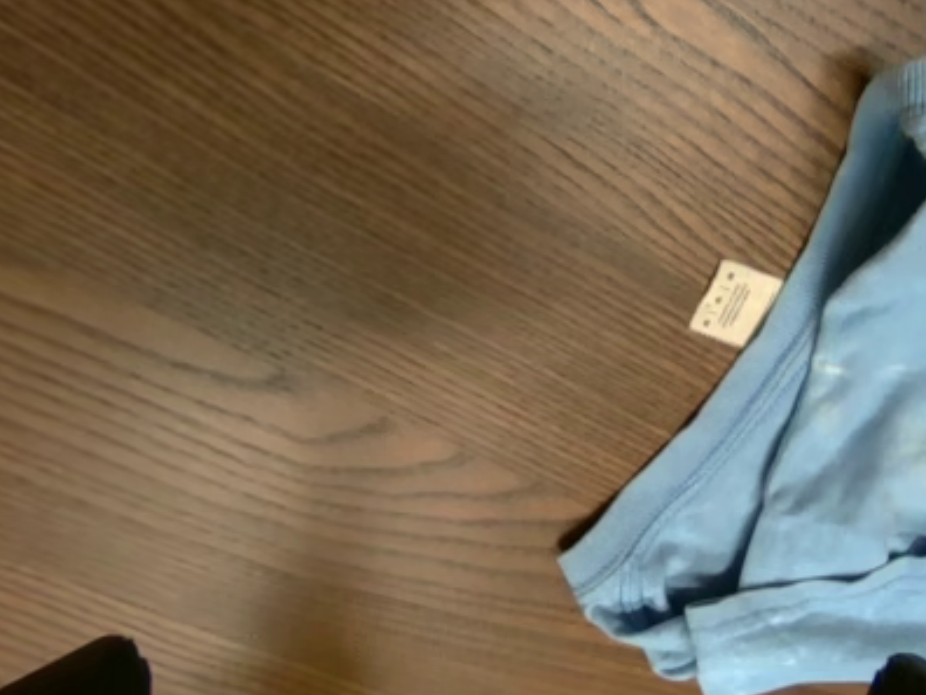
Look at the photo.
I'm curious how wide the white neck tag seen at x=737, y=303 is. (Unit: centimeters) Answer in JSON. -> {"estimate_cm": 2.2}
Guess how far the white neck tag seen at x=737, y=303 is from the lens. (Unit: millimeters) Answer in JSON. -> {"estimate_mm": 258}
